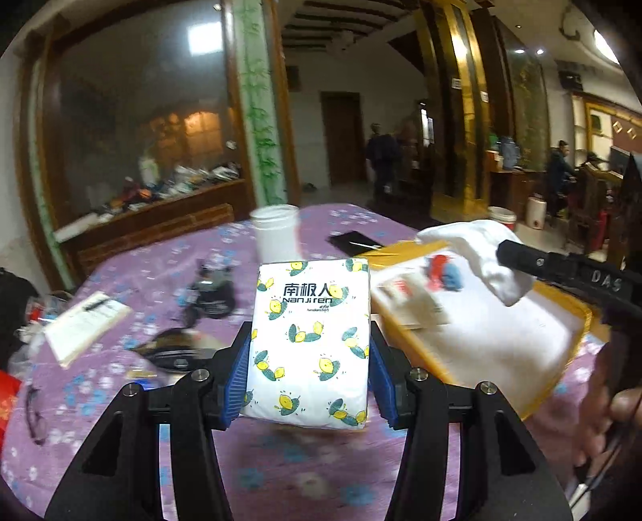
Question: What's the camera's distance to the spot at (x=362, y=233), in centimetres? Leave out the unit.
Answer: 56.6

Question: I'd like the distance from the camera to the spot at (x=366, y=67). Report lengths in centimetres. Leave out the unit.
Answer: 386.2

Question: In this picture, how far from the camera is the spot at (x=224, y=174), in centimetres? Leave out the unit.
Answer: 119.4

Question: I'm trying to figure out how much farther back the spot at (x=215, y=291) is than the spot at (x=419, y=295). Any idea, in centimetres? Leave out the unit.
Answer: 5.0

